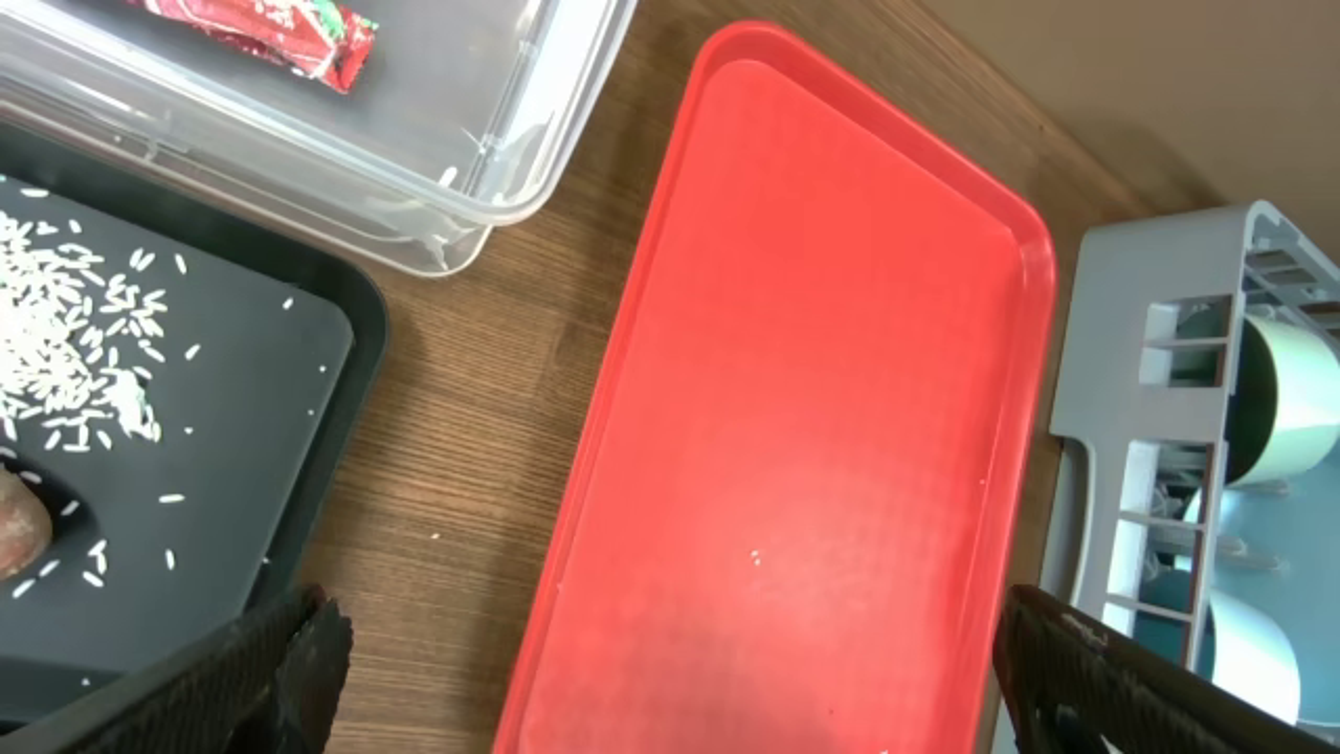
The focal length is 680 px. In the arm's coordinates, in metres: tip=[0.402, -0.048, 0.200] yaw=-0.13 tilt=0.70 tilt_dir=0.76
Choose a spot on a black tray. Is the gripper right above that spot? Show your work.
Black tray: at (38, 683)
Going straight down, the gripper lands at: (428, 486)
Error right in the image ≈ -0.121 m
Error up in the image ≈ -0.060 m
Image right, in the arm's axes = (cos(yaw), sin(yaw)) = (cos(-0.13), sin(-0.13)) = (0.992, -0.130)
Image up, in the arm's axes = (-sin(yaw), cos(yaw)) = (0.130, 0.992)
Move = error right × image right + error up × image up = -0.121 × (0.992, -0.130) + (-0.060) × (0.130, 0.992) = (-0.128, -0.044) m
Goal = tip + move = (0.402, -0.048) + (-0.128, -0.044) = (0.274, -0.092) m
Distance to move = √((-0.128)² + (-0.044)²) = 0.135 m
Lined up (within 0.02 m)? 0.135 ≥ 0.02, so no
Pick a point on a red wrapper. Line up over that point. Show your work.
Red wrapper: at (308, 34)
Going straight down, the gripper lands at: (428, 486)
Error right in the image ≈ -0.052 m
Error up in the image ≈ 0.170 m
Image right, in the arm's axes = (cos(yaw), sin(yaw)) = (cos(-0.13), sin(-0.13)) = (0.992, -0.130)
Image up, in the arm's axes = (-sin(yaw), cos(yaw)) = (0.130, 0.992)
Move = error right × image right + error up × image up = -0.052 × (0.992, -0.130) + 0.170 × (0.130, 0.992) = (-0.029, 0.175) m
Goal = tip + move = (0.402, -0.048) + (-0.029, 0.175) = (0.373, 0.127) m
Distance to move = √((-0.029)² + 0.175²) = 0.177 m
Lined up to begin with (within 0.02 m)? 0.177 ≥ 0.02, so no
